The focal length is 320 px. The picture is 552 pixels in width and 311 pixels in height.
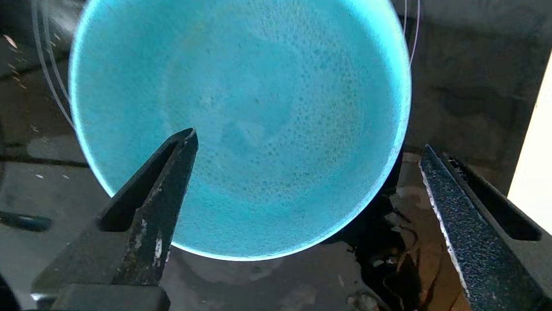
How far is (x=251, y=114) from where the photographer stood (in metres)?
0.15

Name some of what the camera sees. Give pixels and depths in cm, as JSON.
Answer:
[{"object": "teal-blue bowl", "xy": [239, 109], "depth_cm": 15.1}]

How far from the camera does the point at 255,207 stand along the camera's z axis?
0.15 metres

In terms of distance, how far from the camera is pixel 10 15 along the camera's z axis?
159 millimetres

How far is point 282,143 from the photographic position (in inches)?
5.93

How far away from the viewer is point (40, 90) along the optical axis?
162 millimetres

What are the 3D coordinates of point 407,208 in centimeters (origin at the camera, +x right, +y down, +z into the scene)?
(6.7, 2.7, 15.8)

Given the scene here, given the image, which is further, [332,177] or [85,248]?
[332,177]

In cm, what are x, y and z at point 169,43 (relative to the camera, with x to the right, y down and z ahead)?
(-4.7, -4.9, 13.7)

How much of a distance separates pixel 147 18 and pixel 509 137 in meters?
0.17

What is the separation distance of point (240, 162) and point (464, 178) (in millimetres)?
95

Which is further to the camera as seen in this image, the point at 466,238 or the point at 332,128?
the point at 332,128

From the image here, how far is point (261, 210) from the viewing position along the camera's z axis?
5.71 inches

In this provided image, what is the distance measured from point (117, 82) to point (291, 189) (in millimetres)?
87

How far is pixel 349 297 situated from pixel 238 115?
11.2 centimetres

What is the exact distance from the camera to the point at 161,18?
0.418 feet

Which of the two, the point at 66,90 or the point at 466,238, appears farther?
the point at 66,90

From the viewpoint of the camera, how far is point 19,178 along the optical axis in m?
0.17
